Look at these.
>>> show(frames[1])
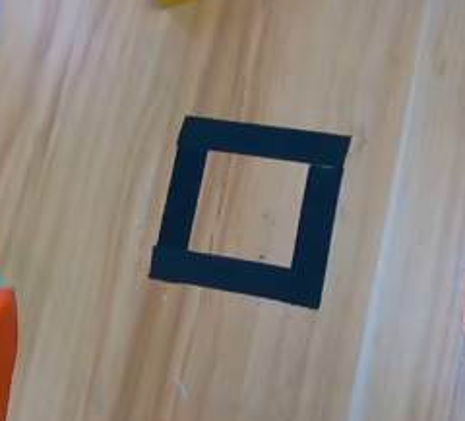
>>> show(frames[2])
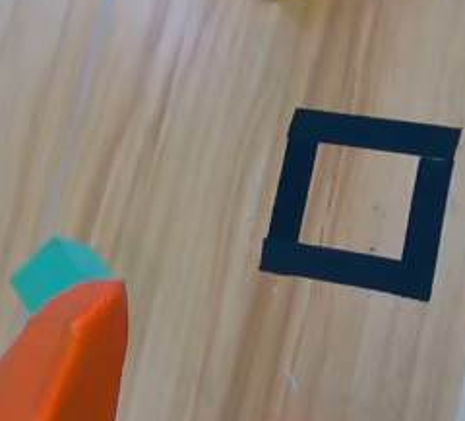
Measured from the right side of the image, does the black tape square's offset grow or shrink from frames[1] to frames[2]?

shrink

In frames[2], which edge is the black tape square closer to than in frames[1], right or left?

right

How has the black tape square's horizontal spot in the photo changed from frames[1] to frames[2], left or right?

right

